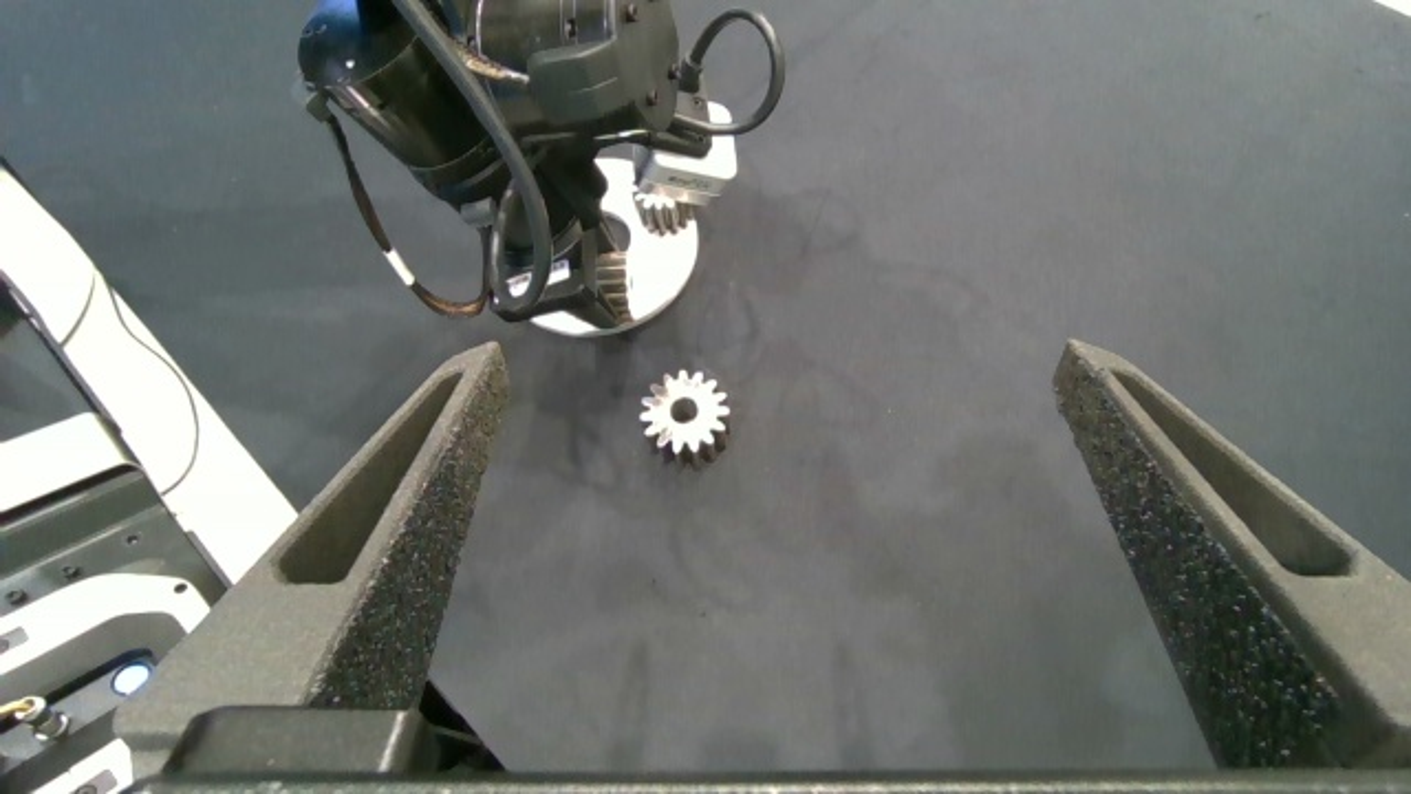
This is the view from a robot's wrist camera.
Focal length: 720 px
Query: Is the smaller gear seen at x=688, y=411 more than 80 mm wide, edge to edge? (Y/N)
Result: N
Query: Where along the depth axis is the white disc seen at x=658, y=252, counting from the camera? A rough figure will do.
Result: The white disc seen at x=658, y=252 appears at a camera distance of 47 cm.
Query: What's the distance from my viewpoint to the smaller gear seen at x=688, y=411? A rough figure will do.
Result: Looking through the camera, the smaller gear seen at x=688, y=411 is about 43 cm away.
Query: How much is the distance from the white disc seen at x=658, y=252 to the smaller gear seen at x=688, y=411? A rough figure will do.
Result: The real-world distance between the white disc seen at x=658, y=252 and the smaller gear seen at x=688, y=411 is approximately 11 cm.
